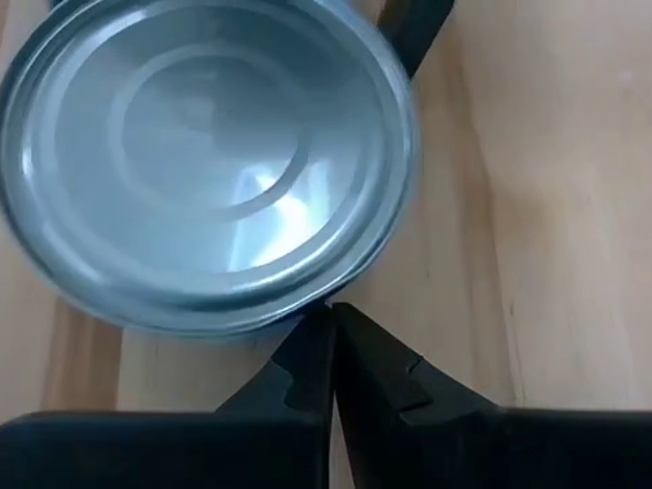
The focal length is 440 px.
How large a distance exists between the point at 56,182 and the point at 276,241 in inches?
1.82

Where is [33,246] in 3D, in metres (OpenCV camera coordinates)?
(-0.058, 0.000, 0.083)

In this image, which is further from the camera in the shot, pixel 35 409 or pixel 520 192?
pixel 520 192

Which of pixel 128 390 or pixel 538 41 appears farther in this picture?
pixel 538 41

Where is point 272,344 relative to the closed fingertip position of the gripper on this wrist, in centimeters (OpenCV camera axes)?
(-1.6, 0.5, 0.1)

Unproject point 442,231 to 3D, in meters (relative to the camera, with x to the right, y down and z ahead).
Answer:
(0.033, -0.004, 0.127)

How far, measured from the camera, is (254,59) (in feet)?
0.321

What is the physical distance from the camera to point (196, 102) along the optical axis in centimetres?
9.5

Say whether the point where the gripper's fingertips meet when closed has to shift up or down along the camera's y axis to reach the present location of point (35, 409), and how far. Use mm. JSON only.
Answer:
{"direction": "down", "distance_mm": 19}

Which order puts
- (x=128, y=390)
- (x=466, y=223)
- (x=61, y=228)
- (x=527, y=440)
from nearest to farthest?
(x=527, y=440)
(x=61, y=228)
(x=128, y=390)
(x=466, y=223)

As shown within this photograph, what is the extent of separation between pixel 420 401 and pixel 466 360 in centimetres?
6.0

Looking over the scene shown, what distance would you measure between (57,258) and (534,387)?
11.7 centimetres

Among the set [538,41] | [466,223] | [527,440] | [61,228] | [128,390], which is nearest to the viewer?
[527,440]

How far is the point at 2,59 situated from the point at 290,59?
0.094 m

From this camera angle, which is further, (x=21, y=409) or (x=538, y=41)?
(x=538, y=41)

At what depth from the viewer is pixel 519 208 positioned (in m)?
0.133

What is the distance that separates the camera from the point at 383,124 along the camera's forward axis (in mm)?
98

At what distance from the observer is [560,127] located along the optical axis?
0.473ft

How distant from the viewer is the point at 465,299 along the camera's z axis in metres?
0.121

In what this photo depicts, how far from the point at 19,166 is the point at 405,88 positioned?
8.4 centimetres

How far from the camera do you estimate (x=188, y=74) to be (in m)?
0.095

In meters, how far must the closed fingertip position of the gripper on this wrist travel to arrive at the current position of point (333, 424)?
0.024

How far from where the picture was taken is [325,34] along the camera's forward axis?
0.325ft

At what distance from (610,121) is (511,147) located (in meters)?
0.037

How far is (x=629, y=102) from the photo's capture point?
0.495 ft

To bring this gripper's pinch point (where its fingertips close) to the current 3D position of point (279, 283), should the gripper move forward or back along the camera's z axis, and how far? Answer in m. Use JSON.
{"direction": "back", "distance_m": 0.023}

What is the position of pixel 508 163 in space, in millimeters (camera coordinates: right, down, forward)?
(55, -24, 137)
